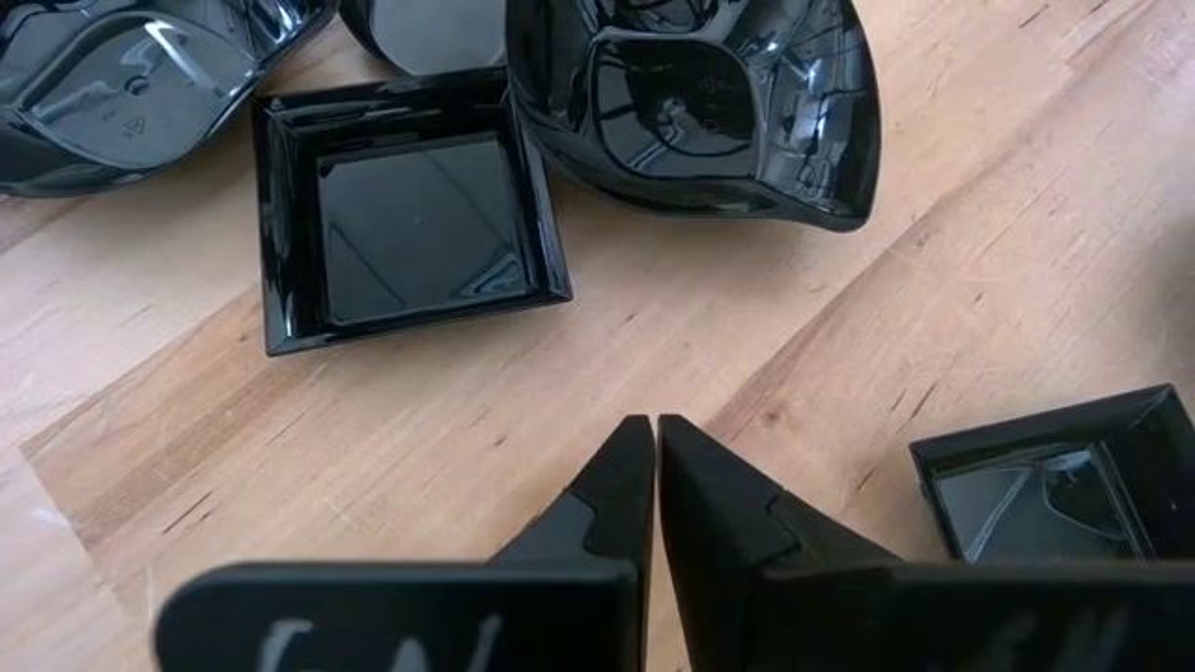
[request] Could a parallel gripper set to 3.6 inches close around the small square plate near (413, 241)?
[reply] yes
